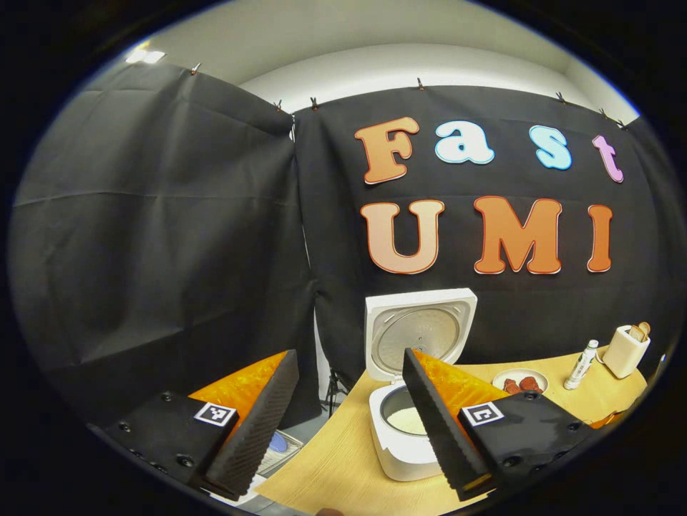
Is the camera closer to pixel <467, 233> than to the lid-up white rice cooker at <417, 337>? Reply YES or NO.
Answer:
NO
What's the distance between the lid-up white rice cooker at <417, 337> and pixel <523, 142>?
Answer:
roughly 92.5 cm
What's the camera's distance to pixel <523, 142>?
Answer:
roughly 58.1 cm
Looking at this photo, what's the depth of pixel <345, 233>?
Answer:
roughly 99.2 cm
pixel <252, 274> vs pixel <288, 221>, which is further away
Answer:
pixel <288, 221>
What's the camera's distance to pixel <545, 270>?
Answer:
roughly 60.6 cm
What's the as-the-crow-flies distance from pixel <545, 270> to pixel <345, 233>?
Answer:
roughly 86.3 cm
